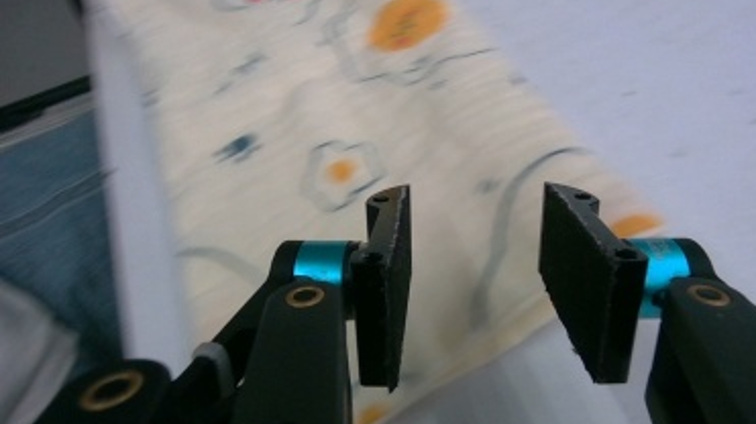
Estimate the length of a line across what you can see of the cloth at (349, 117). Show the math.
Actual span ≈ 16.1 cm
Edges: (185, 272), (461, 12)
Span in pixels = √((461 − 185)² + (272 − 12)²) = 379 px
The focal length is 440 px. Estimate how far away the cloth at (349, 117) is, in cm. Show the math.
Depth = focal length × actual span / span in pixels = 440 × 16.1 / 379 = 18.7 cm
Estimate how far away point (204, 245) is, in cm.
15.8
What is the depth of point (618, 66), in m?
0.176
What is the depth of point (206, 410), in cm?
5.9
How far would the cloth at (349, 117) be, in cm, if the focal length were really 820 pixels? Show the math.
Depth = focal length × actual span / span in pixels = 820 × 16.1 / 379 = 34.8 cm
